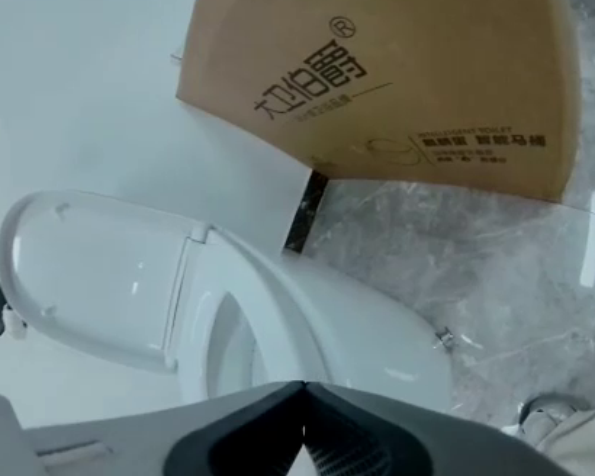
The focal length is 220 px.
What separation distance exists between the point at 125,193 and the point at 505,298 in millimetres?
1042

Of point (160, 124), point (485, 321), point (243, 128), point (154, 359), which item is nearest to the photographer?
point (485, 321)

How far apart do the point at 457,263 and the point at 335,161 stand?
19.09 inches

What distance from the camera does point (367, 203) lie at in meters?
0.74

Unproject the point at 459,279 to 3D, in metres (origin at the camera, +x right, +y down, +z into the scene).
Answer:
(0.379, 0.085, 0.437)

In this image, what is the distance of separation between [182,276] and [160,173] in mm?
397

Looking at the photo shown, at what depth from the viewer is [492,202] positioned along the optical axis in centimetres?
42.1

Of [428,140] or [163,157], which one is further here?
[163,157]

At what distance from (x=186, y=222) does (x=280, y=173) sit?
1.599 ft

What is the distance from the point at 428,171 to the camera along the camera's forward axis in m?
0.52

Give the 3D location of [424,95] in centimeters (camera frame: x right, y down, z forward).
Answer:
(19.2, -23.1, 29.5)

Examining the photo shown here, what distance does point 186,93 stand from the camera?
0.58 meters

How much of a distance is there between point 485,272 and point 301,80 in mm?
547

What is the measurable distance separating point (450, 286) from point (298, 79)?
54.9 centimetres

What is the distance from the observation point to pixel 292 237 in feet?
3.04

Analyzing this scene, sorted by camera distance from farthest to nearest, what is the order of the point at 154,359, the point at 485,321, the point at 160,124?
1. the point at 160,124
2. the point at 154,359
3. the point at 485,321

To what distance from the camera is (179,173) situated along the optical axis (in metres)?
0.68

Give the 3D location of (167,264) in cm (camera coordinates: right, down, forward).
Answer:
(-30.4, 5.5, 47.6)

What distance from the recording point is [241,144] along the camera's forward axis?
0.76m

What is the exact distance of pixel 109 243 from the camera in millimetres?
426

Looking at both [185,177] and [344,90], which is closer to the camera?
[344,90]

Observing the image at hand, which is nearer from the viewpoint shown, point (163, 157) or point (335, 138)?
point (335, 138)

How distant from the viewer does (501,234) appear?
388 millimetres
